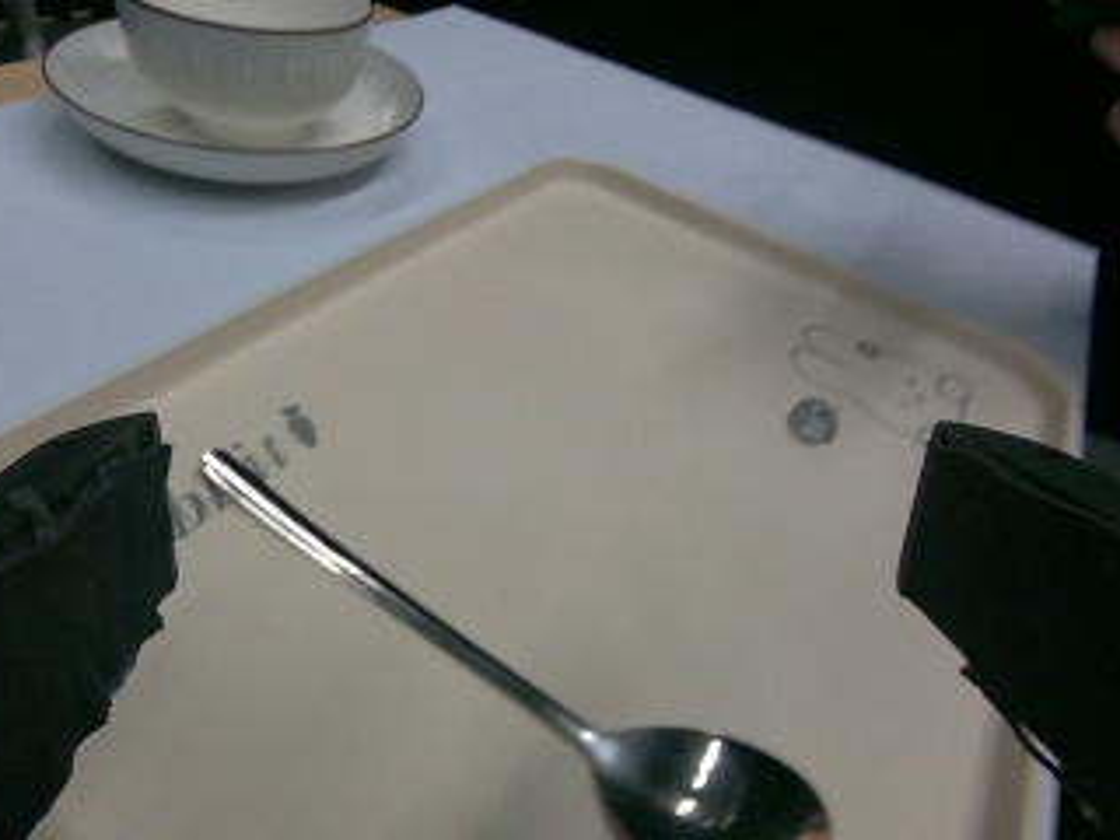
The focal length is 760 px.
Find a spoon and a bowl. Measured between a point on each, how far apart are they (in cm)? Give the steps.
Spoon: pixel (691, 782), depth: about 17.5 cm
Bowl: pixel (250, 61), depth: about 31.9 cm
Gap in the image plane: about 27.5 cm
Depth gap = 31.9 - 17.5 = 14.4 cm
Distance = sqrt(gap in the image plane^2 + depth gap^2) = sqrt(27.5^2 + 14.4^2) = 31.0 cm
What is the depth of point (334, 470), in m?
0.234
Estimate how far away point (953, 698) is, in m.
0.210
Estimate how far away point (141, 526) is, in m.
0.078
